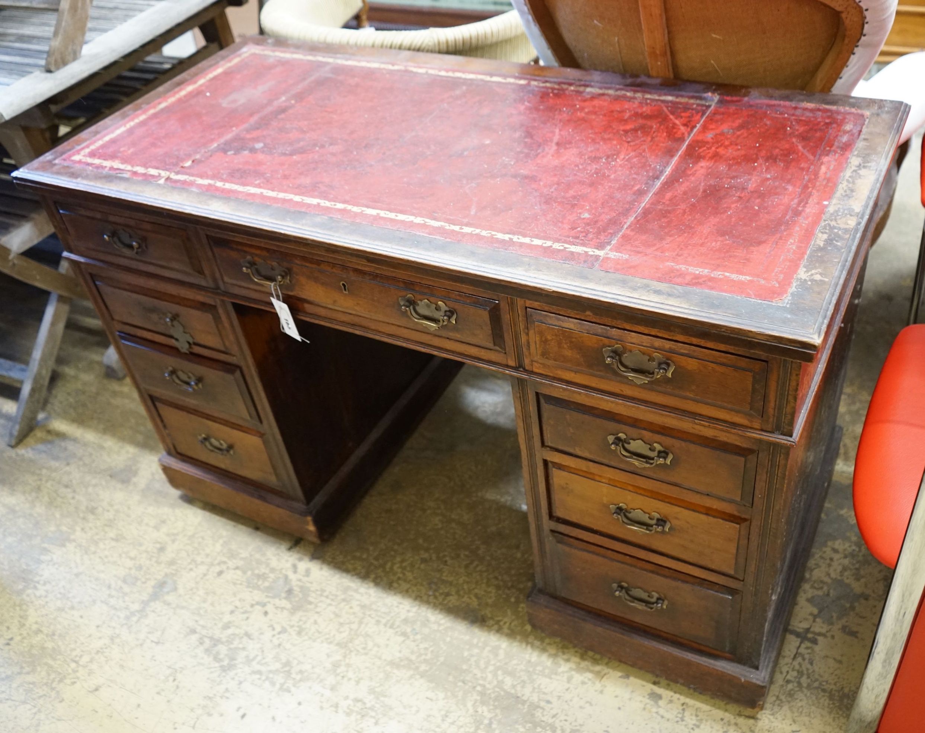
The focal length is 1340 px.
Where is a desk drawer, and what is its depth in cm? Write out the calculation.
Location: (374, 301)
Opposite edges: (215, 256), (501, 334)
Size in the image = sqrt((501 - 215)**2 + (334 - 256)**2) = 296 px
Real size ~ 42.1 cm
Depth = focal length * real size / size in the image = 1340 * 42.1 / 296 = 190.6 cm
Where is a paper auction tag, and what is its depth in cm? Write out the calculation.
Location: (284, 314)
Opposite edges: (270, 286), (297, 340)
Size in the image = sqrt((297 - 270)**2 + (340 - 286)**2) = 60 px
Real size ~ 9.0 cm
Depth = focal length * real size / size in the image = 1340 * 9.0 / 60 = 201.0 cm
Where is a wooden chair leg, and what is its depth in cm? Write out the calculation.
Location: (40, 365)
Opposite edges: (14, 446), (67, 263)
Size in the image = sqrt((67 - 14)**2 + (446 - 263)**2) = 191 px
Real size ~ 39.5 cm
Depth = focal length * real size / size in the image = 1340 * 39.5 / 191 = 277.1 cm
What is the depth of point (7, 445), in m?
2.78
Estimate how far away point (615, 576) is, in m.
2.06
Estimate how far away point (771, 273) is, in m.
1.68
